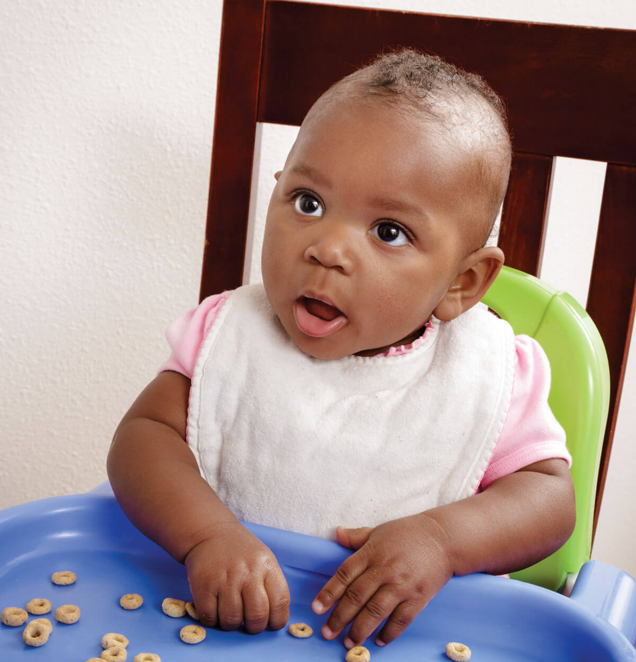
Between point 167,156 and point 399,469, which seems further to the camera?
point 167,156

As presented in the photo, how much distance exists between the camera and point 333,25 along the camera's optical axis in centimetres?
84

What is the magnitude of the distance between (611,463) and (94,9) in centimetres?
106

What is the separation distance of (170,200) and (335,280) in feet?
2.06

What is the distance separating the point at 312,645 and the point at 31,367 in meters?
0.84

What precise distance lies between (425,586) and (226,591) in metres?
0.14

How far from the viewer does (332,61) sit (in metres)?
0.85

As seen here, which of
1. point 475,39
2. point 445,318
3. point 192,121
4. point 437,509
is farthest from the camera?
point 192,121

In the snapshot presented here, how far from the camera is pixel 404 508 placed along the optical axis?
646 mm

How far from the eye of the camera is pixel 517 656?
20.5 inches

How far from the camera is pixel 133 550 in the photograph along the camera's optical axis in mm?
602

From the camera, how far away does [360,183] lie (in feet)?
1.90

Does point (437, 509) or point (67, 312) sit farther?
point (67, 312)

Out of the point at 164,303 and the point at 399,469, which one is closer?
the point at 399,469

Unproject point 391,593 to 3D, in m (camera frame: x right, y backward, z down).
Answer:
(0.05, -0.51, 0.18)

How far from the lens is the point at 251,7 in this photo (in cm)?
85

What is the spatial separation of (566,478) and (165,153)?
768 mm

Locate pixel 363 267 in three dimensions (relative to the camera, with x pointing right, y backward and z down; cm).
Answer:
(4, -59, -5)

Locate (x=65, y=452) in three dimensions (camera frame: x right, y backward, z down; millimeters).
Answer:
(-428, -1243, 206)

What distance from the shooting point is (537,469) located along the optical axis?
25.2 inches

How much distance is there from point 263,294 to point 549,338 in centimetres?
31

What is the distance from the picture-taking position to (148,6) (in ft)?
3.51

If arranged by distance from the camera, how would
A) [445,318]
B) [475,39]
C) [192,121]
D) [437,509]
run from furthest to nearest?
1. [192,121]
2. [475,39]
3. [445,318]
4. [437,509]
